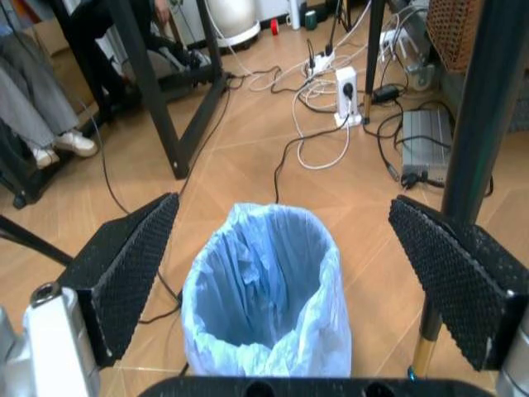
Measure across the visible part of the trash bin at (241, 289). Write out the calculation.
Actual size ≈ 23.8 cm
Opposite edges: (184, 289), (342, 291)
Apparent size = √((342 − 184)² + (291 − 289)²) = 158 px
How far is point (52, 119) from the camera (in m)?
1.39
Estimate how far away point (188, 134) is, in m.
1.23
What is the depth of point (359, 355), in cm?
53.4
